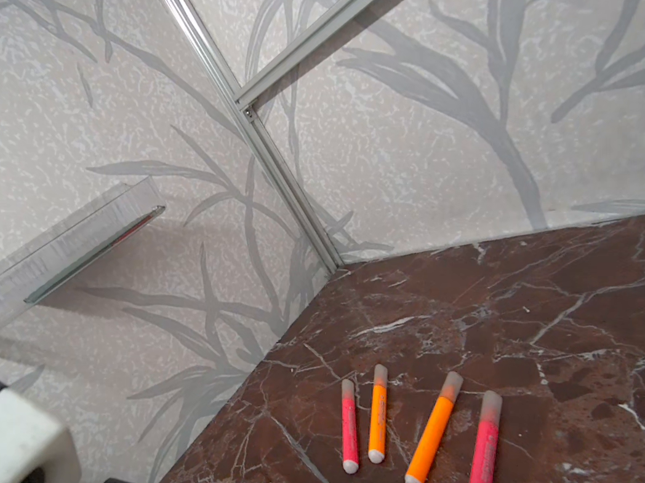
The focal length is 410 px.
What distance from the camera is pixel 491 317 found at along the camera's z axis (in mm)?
569

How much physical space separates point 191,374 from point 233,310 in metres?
0.14

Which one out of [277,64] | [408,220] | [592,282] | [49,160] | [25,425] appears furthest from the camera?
[408,220]

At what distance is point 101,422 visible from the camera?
599 mm

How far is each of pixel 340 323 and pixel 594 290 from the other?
0.33m

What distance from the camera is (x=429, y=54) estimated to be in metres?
0.66

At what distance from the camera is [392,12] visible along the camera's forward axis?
65.3 cm

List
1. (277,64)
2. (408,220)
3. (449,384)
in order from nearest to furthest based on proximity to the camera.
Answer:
(449,384), (277,64), (408,220)

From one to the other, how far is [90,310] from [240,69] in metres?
0.52

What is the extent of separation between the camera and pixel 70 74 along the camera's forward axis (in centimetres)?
64.9

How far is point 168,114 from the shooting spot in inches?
30.17

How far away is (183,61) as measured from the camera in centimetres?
80.5

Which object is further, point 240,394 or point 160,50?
point 160,50

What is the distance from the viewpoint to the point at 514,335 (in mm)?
525

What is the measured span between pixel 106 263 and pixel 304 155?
44.0 cm

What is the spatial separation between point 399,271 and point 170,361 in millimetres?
429

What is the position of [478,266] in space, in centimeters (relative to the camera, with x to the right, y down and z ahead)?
(21.0, 3.7, 67.6)

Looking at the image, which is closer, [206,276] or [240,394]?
[240,394]

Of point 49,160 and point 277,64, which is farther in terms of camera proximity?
point 277,64

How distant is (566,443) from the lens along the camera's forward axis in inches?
15.49

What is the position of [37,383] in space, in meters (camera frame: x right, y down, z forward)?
(-0.434, 0.205, 0.541)

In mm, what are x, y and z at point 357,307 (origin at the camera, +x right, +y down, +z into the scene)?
(53, 108, 748)

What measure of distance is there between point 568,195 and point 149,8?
2.457 feet
